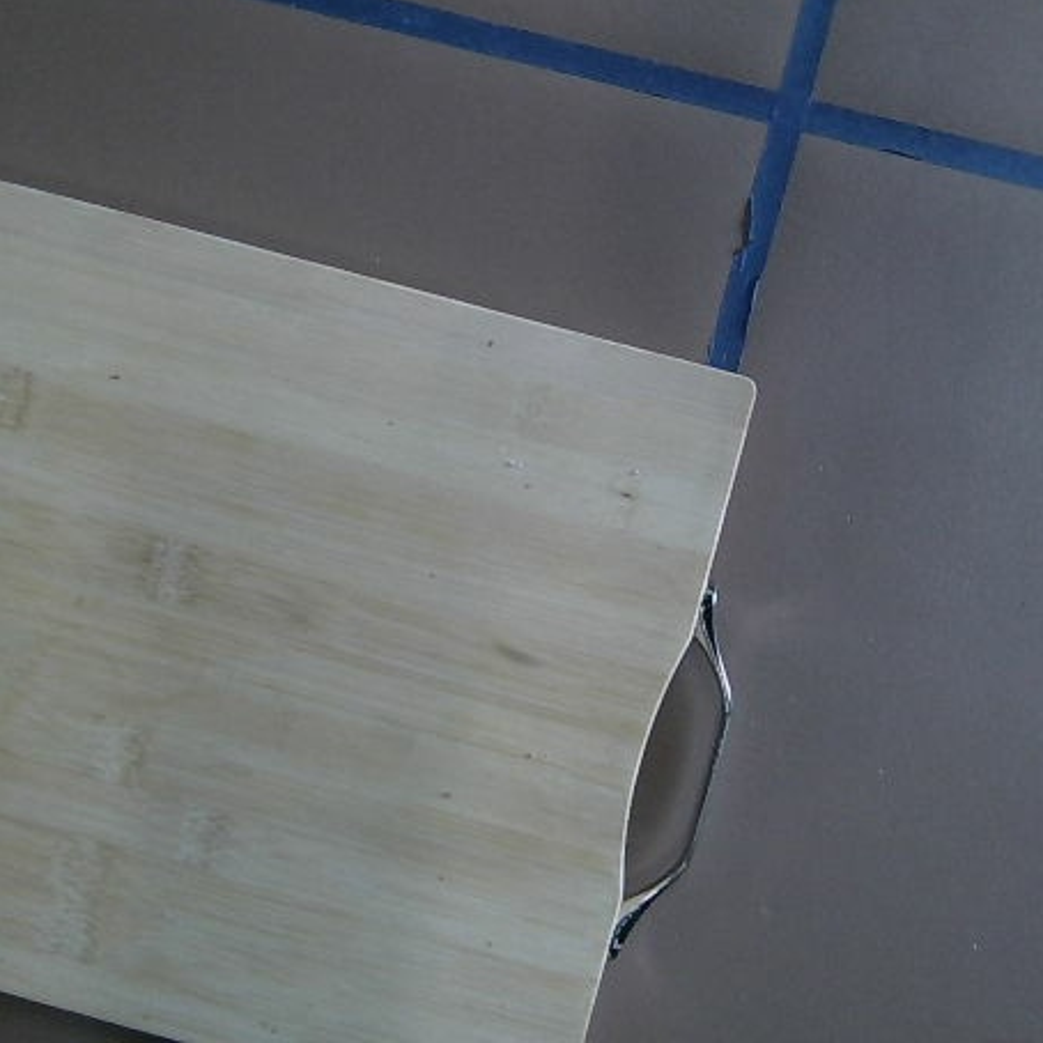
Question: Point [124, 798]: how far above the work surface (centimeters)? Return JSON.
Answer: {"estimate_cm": 1.9}

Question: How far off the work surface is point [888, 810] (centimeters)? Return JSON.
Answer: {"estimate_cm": 0.0}

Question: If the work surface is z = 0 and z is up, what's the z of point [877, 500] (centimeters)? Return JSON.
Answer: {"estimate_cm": 0.0}

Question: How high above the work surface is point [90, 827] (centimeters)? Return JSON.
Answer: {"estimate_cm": 1.9}

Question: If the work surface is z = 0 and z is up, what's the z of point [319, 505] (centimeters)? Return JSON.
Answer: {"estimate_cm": 1.6}

